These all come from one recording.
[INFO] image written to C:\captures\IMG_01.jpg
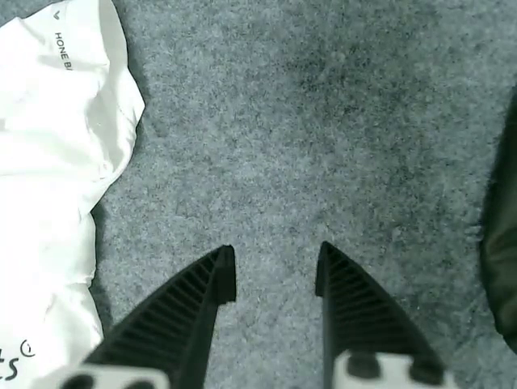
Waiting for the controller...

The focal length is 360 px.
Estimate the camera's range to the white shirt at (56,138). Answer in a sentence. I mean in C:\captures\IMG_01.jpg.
The image puts the white shirt at (56,138) at a depth of 195 mm.
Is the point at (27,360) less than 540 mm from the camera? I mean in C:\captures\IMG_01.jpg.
Yes.
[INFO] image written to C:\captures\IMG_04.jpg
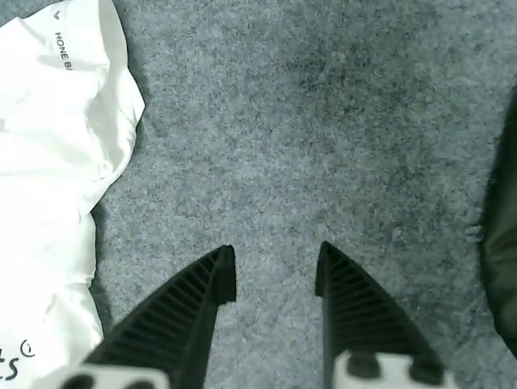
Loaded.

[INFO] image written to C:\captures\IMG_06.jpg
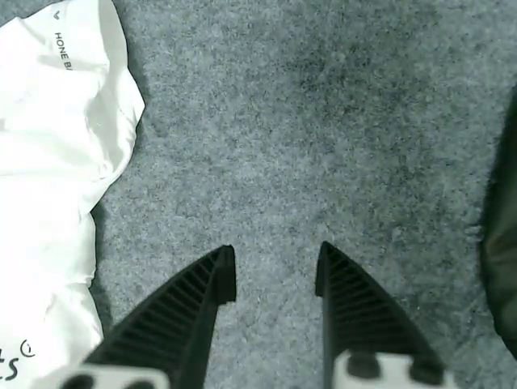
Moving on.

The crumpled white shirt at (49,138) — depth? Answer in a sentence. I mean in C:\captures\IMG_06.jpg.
From the lens, the crumpled white shirt at (49,138) is about 196 mm away.
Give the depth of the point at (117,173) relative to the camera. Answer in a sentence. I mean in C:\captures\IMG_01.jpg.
From the lens, the point at (117,173) is about 209 mm away.
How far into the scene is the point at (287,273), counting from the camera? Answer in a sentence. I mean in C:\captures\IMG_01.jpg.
The camera sees the point at (287,273) at a depth of 234 mm.
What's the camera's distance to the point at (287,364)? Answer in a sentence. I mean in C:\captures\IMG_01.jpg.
Relative to the camera, the point at (287,364) sits at a depth of 243 mm.
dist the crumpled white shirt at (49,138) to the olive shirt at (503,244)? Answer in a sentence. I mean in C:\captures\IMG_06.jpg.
The 3D distance between the crumpled white shirt at (49,138) and the olive shirt at (503,244) comes to 265 mm.
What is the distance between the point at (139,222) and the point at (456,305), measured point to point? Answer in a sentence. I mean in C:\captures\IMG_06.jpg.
The straight-line distance between the point at (139,222) and the point at (456,305) is 208 mm.
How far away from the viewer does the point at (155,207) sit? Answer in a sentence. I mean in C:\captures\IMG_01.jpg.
The point at (155,207) is at a depth of 231 mm.
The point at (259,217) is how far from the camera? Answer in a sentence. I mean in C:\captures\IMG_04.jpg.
Along the camera's viewing axis, the point at (259,217) is 229 mm out.
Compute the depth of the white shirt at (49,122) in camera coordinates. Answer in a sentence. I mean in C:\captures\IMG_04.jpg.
The white shirt at (49,122) lies at roughly 193 mm from the camera.
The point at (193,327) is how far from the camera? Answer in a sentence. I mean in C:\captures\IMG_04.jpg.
In camera coordinates, the point at (193,327) has a depth of 88 mm.
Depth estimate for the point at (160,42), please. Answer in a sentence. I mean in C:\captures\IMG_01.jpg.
The camera sees the point at (160,42) at a depth of 216 mm.
